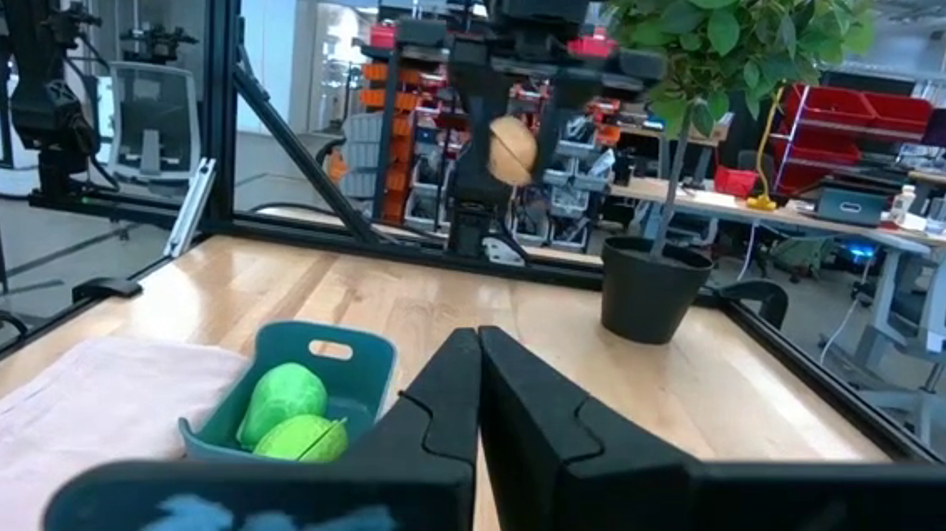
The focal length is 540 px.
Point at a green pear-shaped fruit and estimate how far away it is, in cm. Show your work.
Pixel: (288, 393)
Edges: (243, 417), (319, 380)
Span in pixels = sqrt((319 - 243)**2 + (417 - 380)**2) = 85 px
Real span ~ 5.3 cm
Distance = focal length * real span / span in pixels = 540 * 5.3 / 85 = 33.7 cm
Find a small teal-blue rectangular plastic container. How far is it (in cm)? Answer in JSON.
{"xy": [355, 378], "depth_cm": 40.1}
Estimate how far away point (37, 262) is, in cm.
241.1
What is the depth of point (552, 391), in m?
0.07
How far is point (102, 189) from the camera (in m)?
0.79
